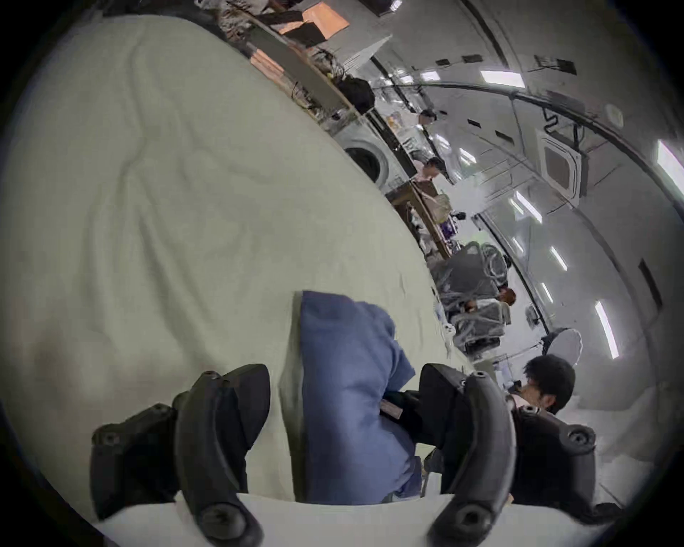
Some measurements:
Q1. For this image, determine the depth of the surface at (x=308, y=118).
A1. 66.5cm

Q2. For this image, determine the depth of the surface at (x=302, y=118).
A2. 57.2cm

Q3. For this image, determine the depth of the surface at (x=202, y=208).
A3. 13.6cm

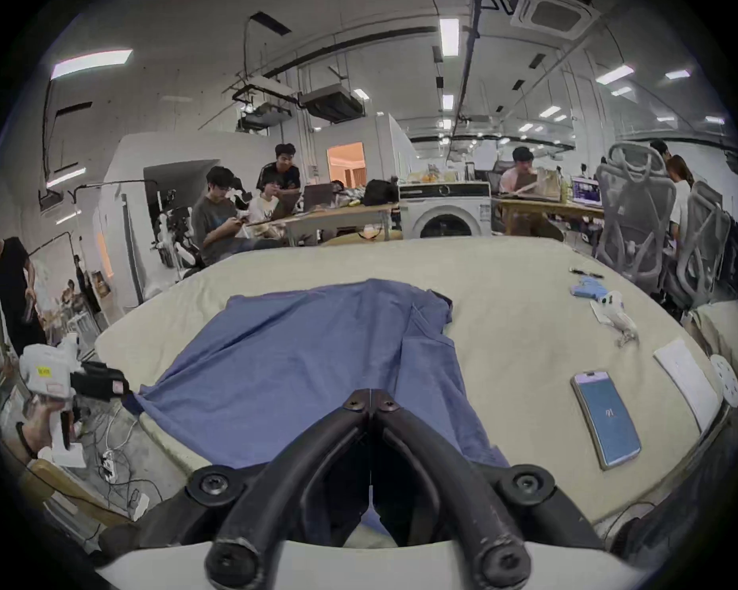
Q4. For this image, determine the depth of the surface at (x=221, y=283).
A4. 78.9cm

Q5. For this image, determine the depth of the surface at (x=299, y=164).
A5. 530.9cm

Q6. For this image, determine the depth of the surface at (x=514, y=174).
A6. 165.7cm

